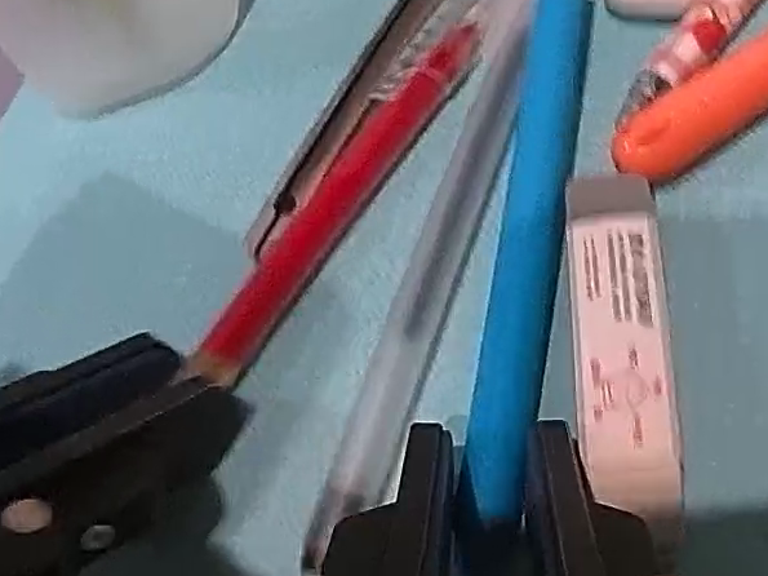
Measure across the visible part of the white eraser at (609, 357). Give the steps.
True size: about 1.6 cm
Edges: (573, 361), (671, 352)
Apparent size = sqrt((671 - 573)^2 + (361 - 352)^2) = 98 px
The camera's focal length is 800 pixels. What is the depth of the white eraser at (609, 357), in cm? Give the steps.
Depth = focal length * true size / apparent size = 800 * 1.6 / 98 = 13.1 cm
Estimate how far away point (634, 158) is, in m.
0.146
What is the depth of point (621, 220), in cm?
13.8
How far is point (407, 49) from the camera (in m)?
0.177
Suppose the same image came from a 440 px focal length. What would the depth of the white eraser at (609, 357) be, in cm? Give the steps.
Depth = focal length * true size / apparent size = 440 * 1.6 / 98 = 7.2 cm
